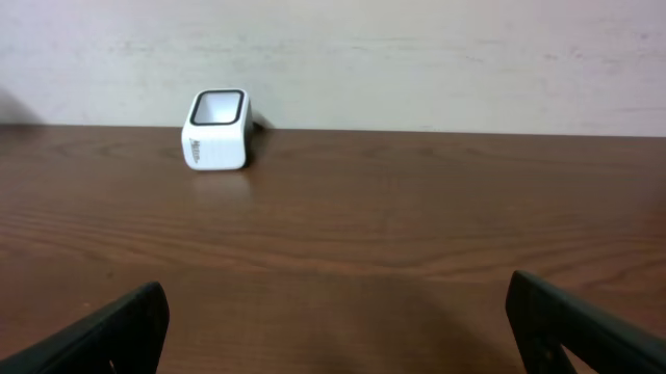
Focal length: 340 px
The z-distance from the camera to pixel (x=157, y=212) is 408 mm.
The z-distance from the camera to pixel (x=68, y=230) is 382 mm.
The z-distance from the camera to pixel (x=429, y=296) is 295 mm.
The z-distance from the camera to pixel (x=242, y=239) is 364 mm.
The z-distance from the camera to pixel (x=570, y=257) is 331 mm.
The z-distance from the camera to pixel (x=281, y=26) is 529 mm.
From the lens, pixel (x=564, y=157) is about 508 mm away.
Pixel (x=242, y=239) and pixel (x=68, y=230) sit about 207 mm from each other.
